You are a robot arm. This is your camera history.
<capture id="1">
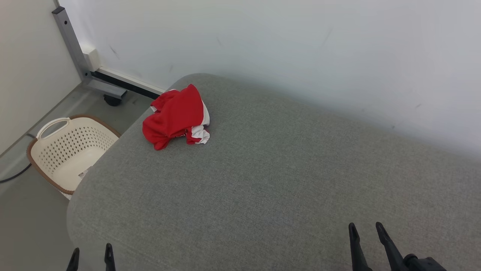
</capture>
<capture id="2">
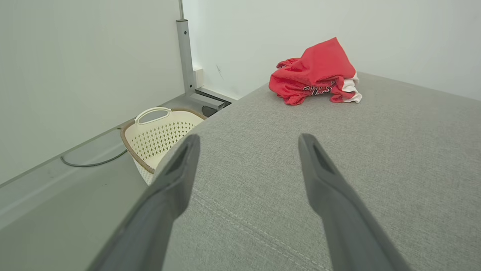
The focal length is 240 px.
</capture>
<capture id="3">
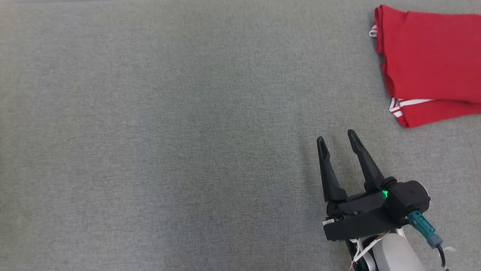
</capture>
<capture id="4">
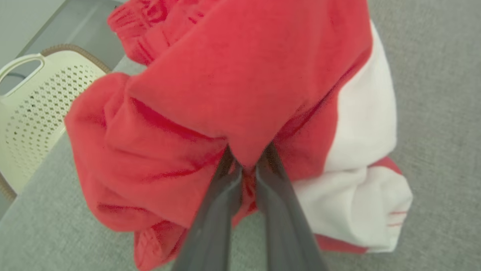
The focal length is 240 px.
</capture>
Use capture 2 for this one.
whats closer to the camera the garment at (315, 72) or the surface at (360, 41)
the garment at (315, 72)
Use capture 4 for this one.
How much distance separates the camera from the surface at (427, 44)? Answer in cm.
14.7cm
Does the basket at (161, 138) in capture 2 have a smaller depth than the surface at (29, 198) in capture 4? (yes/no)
no
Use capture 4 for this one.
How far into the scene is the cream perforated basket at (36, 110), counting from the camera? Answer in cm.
49.3cm
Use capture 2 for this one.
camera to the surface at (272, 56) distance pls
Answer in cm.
85.2cm
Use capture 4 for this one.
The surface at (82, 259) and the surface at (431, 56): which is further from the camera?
the surface at (431, 56)
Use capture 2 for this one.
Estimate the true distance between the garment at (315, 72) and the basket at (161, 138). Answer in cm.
58.2cm
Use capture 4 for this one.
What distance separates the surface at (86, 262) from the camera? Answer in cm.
12.0cm
